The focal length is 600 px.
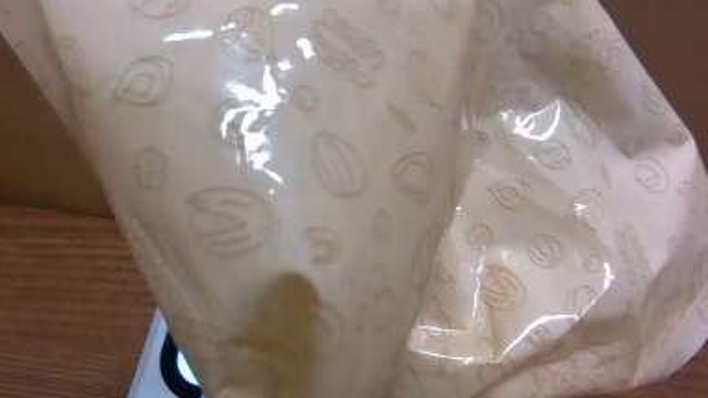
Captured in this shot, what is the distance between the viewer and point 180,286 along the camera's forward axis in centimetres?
7.0

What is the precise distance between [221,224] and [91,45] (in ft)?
0.09

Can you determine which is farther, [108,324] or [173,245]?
[108,324]

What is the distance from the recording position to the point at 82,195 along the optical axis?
333 millimetres

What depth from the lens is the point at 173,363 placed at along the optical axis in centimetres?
21.1

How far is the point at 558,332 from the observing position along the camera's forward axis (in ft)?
0.34

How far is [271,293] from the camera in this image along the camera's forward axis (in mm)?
70

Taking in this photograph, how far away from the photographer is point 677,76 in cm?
27.5

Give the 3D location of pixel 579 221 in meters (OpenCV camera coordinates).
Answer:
(0.041, 0.004, 0.115)

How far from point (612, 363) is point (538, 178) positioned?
3.5 centimetres

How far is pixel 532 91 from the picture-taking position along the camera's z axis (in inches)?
4.75

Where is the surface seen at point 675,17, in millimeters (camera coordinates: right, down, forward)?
(128, -73, 256)

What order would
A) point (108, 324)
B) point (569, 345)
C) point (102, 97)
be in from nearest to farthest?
point (102, 97), point (569, 345), point (108, 324)

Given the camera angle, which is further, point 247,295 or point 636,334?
point 636,334

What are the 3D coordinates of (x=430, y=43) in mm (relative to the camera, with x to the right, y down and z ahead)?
(11, -23, 89)

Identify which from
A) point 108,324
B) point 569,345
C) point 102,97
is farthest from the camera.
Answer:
point 108,324

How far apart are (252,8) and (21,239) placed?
0.30 meters

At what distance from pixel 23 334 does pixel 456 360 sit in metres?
0.26

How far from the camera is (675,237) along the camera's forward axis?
119 millimetres

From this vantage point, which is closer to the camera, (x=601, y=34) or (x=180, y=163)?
(x=180, y=163)

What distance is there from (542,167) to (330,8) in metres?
0.06

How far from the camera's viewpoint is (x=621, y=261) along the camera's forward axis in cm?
11.2

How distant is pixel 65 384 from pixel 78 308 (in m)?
0.04
